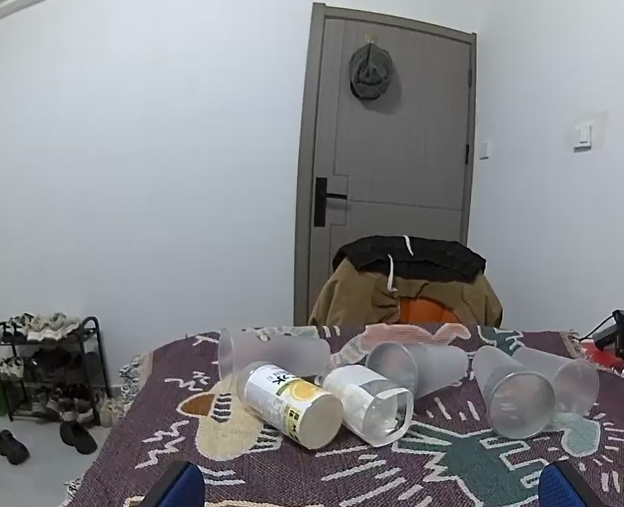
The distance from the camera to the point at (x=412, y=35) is 188cm.
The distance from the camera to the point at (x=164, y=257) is 188cm.
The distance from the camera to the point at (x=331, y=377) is 44cm.
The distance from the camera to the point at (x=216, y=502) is 29cm.
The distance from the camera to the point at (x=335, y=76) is 187cm.
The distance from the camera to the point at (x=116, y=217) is 183cm.
